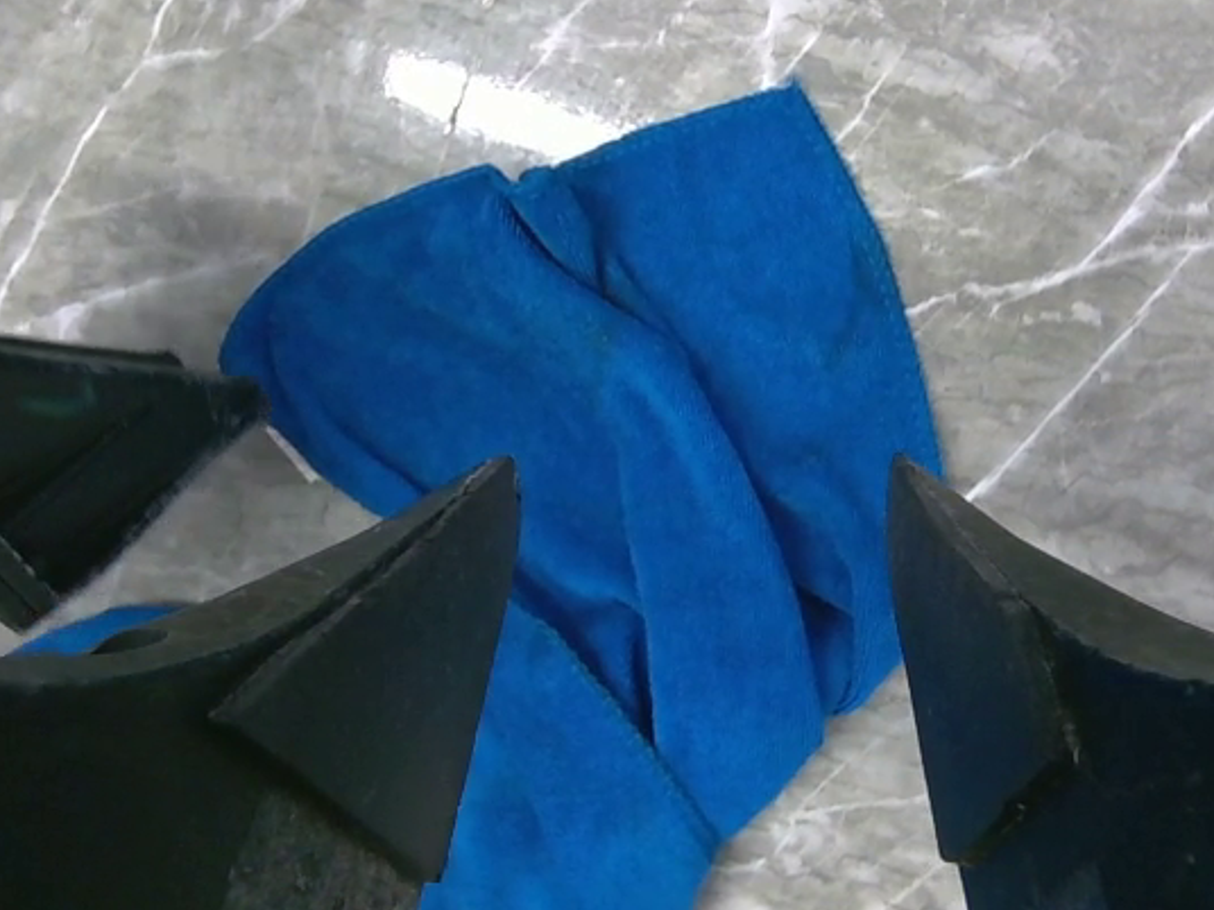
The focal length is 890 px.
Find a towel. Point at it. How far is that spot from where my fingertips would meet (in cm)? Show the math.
Where the fingertips would meet: at (696, 482), depth ~ 14.9 cm
Towel: at (667, 354), depth ~ 25.0 cm
Forward = object depth - fingertip depth = 25.0 - 14.9 = 10.1 cm
Right of the fingertips ~ -1.2 cm
Down from the fingertips ~ -2.3 cm
Distance = sqrt(forward**2 + right**2 + down**2) = sqrt(10.1**2 + (-1.2)**2 + (-2.3)**2) = 10.4 cm
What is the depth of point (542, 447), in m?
0.274
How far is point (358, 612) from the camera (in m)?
0.086
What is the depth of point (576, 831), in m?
0.263
